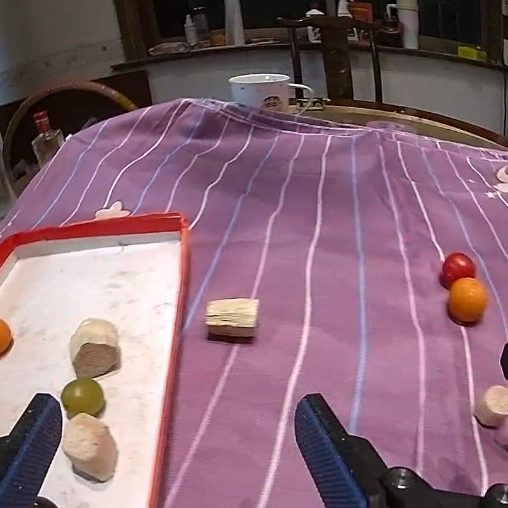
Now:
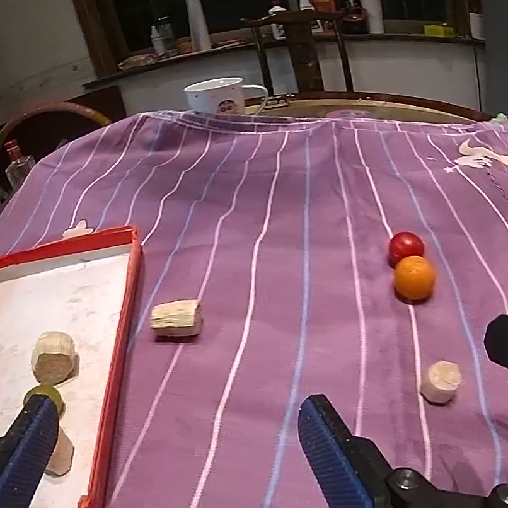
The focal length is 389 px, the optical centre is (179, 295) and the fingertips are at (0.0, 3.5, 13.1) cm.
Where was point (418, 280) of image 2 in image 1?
[474, 302]
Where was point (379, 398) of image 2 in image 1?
[439, 417]
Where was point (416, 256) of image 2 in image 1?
[471, 278]
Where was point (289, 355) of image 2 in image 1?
[350, 366]
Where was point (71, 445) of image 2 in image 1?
[115, 448]
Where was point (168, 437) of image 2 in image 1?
[226, 444]
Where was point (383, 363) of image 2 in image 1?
[441, 382]
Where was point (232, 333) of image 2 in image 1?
[289, 337]
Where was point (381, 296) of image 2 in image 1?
[435, 314]
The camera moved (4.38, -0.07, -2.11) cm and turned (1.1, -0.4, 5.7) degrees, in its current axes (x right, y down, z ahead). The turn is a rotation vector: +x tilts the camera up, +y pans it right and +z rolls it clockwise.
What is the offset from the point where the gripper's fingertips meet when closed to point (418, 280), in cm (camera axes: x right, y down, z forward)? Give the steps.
In image 1: (474, 302)
Lens distortion: too large to triangulate
Estimated depth ≈ 24.8 cm
Right of the camera ≈ 17.7 cm
Down from the camera ≈ -1.1 cm
Offset = (right, down, depth) − fingertips = (17.7, -1.1, 24.8) − (0.0, 3.5, 13.1) = (17.7, -4.6, 11.7) cm
Would closing now pinch that exact spot? no
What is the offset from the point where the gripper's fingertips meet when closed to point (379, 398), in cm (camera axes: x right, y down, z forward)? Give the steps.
In image 1: (439, 417)
Lens distortion: too large to triangulate
Estimated depth ≈ 20.8 cm
Right of the camera ≈ 12.2 cm
Down from the camera ≈ 6.3 cm
Offset = (right, down, depth) − fingertips = (12.2, 6.3, 20.8) − (0.0, 3.5, 13.1) = (12.2, 2.8, 7.7) cm
Would closing now pinch that exact spot? no
